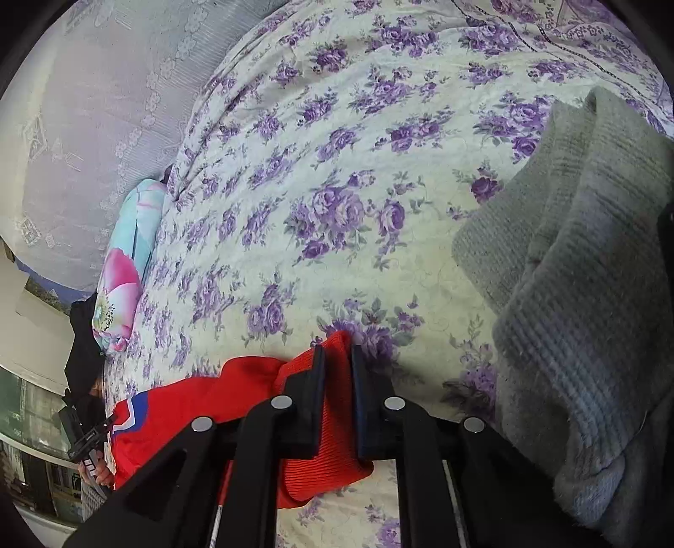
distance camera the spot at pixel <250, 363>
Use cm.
15.4 cm.
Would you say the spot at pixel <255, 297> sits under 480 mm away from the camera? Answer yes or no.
Yes.
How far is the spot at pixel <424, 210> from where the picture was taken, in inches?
5.2 in.
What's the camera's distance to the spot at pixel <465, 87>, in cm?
15.1 cm.
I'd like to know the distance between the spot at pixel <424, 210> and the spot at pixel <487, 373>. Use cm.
9.0 cm.
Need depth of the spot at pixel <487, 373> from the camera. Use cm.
8.9 cm.
